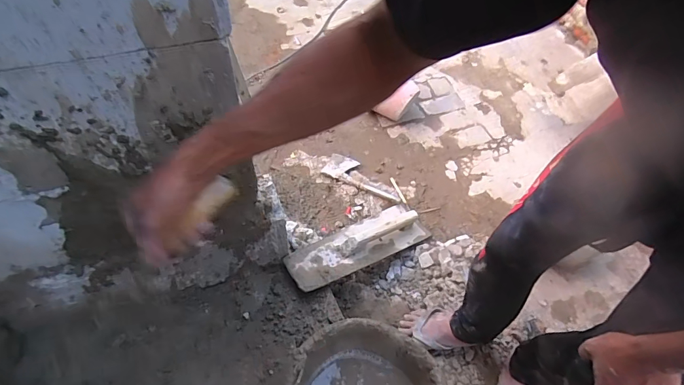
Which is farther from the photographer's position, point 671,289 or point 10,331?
point 10,331

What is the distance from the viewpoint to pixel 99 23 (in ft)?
1.40

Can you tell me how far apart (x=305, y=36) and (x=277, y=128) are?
1.63 metres

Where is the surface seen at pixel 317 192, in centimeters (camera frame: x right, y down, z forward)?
(-8.7, 0.0, 135.8)

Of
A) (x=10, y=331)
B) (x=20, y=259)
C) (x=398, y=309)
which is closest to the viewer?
(x=20, y=259)

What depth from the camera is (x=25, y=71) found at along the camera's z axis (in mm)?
440

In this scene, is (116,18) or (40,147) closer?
(116,18)

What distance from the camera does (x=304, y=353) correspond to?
0.66 meters

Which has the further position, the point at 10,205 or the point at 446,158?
the point at 446,158

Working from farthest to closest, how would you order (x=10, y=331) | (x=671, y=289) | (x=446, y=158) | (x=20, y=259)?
1. (x=446, y=158)
2. (x=10, y=331)
3. (x=20, y=259)
4. (x=671, y=289)

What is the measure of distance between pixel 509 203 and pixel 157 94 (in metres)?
1.19

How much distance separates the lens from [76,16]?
1.357ft

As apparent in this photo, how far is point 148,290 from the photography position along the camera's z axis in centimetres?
84.5

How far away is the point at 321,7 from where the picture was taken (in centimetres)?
195.5

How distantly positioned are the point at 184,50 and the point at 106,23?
87 millimetres

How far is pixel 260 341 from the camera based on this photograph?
86.0 centimetres

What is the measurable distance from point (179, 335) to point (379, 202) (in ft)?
2.35

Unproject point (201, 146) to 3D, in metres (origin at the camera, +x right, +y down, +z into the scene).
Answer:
(-0.143, -0.047, 0.393)

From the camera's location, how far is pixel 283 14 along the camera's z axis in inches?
76.17

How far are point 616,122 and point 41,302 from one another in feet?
3.26

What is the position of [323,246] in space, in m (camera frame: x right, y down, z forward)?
(-0.050, 0.144, 1.030)

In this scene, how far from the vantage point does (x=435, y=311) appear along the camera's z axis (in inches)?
40.93

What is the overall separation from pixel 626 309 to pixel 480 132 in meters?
1.11
